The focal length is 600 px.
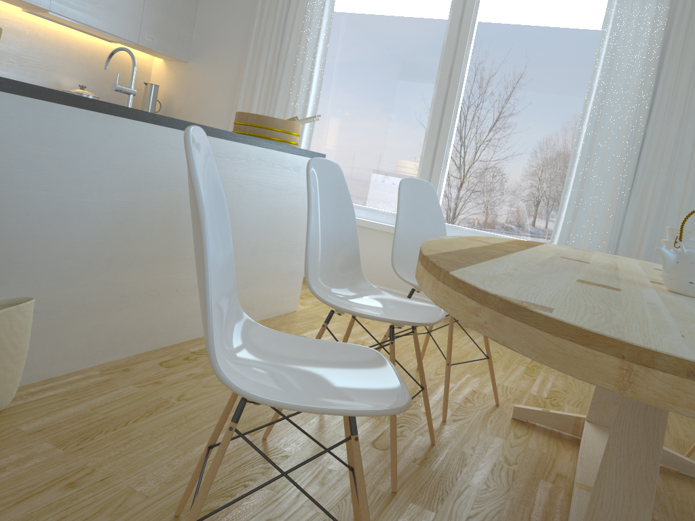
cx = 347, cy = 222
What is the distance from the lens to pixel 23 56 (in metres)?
4.26

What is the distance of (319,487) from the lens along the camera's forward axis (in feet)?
5.45

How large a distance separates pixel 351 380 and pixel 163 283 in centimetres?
145

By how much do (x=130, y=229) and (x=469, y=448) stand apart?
145 centimetres

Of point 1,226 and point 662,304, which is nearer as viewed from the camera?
point 662,304

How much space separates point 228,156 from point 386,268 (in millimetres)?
2073

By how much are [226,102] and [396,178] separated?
1630mm

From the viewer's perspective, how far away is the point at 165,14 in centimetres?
487

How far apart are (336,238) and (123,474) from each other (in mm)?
965

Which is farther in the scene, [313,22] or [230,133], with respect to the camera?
[313,22]

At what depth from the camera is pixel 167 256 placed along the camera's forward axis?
8.02 feet

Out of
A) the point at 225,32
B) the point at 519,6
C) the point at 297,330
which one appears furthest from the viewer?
the point at 225,32

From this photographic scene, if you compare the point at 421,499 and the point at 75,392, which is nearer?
the point at 421,499

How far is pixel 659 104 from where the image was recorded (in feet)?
12.1

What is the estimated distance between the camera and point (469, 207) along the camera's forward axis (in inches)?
170

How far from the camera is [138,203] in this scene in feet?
7.34

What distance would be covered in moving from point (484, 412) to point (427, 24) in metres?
2.99

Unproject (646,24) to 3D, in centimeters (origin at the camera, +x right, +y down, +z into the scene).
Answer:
(184, -122, 371)

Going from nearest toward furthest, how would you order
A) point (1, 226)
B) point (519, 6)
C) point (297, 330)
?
point (1, 226) < point (297, 330) < point (519, 6)

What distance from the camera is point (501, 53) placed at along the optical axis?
4.23m

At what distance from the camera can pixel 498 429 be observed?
7.65 feet

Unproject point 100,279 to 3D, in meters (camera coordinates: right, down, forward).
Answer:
(-0.88, 0.20, 2.14)

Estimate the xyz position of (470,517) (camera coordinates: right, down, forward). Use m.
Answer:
(0.34, 0.81, 1.65)
